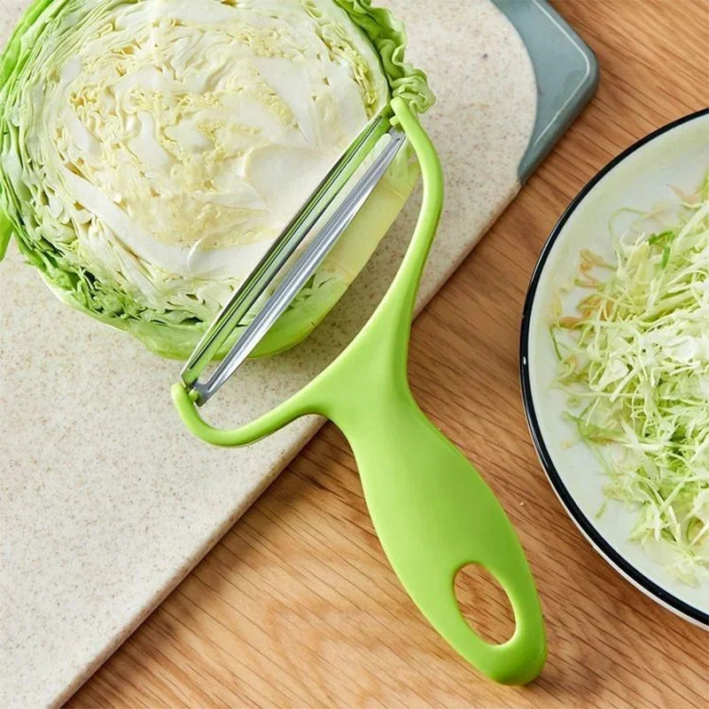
The stainless steel blade at (284, 246) — depth? Round it. Spell it out.
Answer:
Fifty-one centimetres.
How far is the vegetable peeler from me, looking through this camera? Round it. Spell it out.
Answer:
Fifty-one centimetres.
Estimate the oval hole in handle's real width, not how big it looks in the image. Round it. Spell it out.
Answer:
Two centimetres.
What size is the oval hole in handle along its longest edge? Round it. Spell it out.
Answer:
Three centimetres.
Work out how far the oval hole in handle is from the camera's viewpoint. Round it. Spell it out.
Answer:
Fifty-four centimetres.
Is the vegetable peeler bigger than the stainless steel blade at (284, 246), or the other way around?
Answer:
The vegetable peeler.
